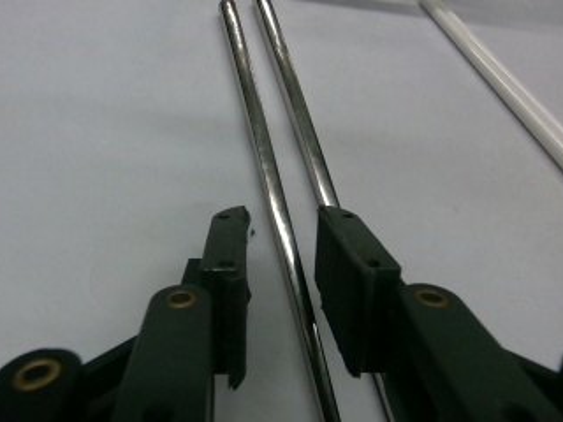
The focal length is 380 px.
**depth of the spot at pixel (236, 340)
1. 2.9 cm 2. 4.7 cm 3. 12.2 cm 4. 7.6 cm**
4. 7.6 cm

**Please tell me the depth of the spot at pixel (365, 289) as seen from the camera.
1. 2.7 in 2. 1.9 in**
1. 2.7 in

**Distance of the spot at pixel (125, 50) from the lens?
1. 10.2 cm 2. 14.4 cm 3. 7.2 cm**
2. 14.4 cm

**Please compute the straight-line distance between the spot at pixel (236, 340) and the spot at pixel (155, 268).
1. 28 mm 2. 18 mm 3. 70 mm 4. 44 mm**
4. 44 mm

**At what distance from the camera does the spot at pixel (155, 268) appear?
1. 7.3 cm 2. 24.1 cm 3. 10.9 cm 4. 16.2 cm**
3. 10.9 cm

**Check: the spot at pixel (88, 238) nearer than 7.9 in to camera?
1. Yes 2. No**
1. Yes

